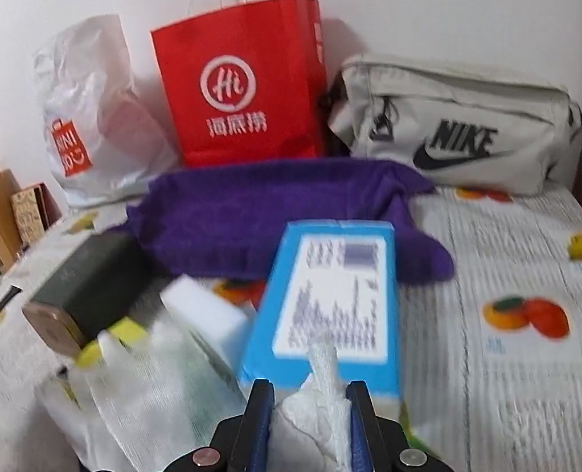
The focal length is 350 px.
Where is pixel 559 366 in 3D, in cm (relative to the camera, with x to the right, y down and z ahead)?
(20.8, 9.1, 19.8)

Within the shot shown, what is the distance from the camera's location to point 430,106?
0.41 meters

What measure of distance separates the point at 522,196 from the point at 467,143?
0.12 m

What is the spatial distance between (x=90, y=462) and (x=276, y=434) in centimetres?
13.1

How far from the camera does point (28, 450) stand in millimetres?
192

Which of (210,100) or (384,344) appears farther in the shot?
(210,100)

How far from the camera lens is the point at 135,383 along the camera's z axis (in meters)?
0.18

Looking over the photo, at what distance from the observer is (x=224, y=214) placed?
0.45m

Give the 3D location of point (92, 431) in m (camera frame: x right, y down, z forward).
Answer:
(-0.113, 0.102, 0.149)

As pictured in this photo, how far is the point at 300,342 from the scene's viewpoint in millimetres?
191

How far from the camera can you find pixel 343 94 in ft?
1.67

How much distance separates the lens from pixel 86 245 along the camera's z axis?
1.080 feet

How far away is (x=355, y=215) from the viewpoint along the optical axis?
0.39 m

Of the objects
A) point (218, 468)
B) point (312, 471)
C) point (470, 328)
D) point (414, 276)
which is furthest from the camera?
point (414, 276)

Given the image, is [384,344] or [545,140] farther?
[545,140]

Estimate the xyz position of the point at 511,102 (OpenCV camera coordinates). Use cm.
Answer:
(29.3, -20.0, 38.9)

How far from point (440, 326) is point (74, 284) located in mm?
318

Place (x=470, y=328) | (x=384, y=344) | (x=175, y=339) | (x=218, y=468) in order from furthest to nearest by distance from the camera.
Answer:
(x=470, y=328), (x=175, y=339), (x=384, y=344), (x=218, y=468)

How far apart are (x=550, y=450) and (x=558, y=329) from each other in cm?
11.7

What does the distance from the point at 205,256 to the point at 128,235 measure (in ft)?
0.28

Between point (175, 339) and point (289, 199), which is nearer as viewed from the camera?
point (175, 339)

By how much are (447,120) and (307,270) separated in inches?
12.27

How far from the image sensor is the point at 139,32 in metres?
0.56
